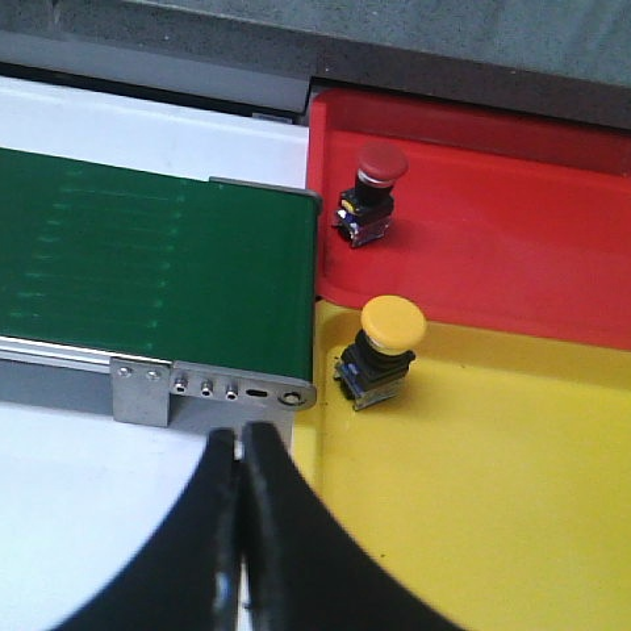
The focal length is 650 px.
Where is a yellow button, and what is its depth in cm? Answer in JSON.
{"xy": [392, 318], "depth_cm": 37.4}
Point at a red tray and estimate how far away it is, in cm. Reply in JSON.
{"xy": [526, 229], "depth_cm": 54.5}
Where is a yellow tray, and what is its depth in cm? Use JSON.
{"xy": [500, 485], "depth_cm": 39.7}
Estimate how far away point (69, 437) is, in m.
0.391
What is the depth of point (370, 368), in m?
0.394
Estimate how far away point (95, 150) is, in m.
0.555
